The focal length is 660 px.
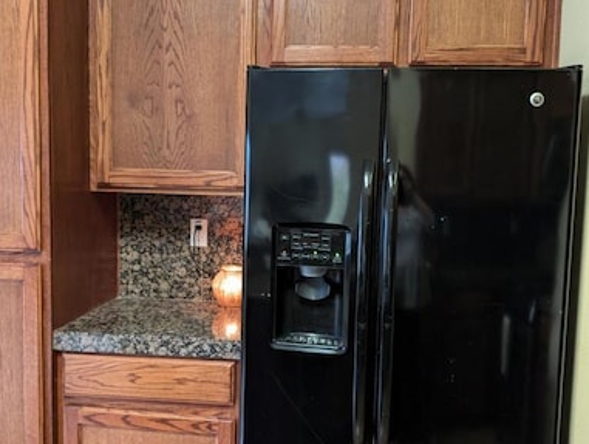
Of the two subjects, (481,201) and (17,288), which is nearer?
(481,201)

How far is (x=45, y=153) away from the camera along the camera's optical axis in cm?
202

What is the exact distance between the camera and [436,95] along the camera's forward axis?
1.71 meters

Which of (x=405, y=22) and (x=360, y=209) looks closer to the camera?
(x=360, y=209)

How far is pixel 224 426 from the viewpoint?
6.74 feet

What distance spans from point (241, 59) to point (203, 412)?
1183 millimetres

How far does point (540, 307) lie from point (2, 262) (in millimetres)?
1594

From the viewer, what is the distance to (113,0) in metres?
2.30

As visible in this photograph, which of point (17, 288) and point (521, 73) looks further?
point (17, 288)

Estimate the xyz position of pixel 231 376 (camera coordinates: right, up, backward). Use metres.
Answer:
(-0.20, -0.49, -2.05)

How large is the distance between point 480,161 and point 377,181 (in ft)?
0.86

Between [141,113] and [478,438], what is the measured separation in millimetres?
1510

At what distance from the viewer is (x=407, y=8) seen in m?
2.22

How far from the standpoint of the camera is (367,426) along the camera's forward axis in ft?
5.82

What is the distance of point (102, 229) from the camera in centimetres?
250

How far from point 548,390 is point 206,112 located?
1391 mm

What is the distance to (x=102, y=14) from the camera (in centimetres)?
230

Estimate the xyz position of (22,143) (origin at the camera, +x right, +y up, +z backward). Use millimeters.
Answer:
(-842, 243, -2020)

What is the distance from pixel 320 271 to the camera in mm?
1791

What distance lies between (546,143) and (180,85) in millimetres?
1226

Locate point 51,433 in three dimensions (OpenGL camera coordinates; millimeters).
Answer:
(-783, -683, -2074)
